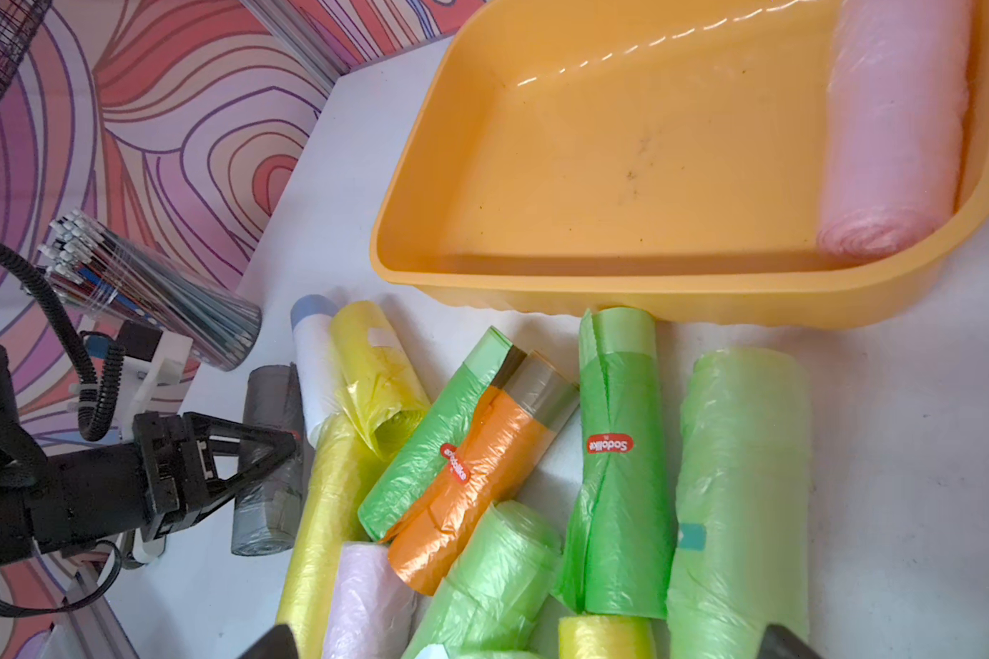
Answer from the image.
### Which side of the photo is the light green roll at (736, 589) on, left or right?
Right

### If the pink roll at (903, 32) were turned to face toward the light green roll at (736, 589), which way would it face in the image, right or left?
Left

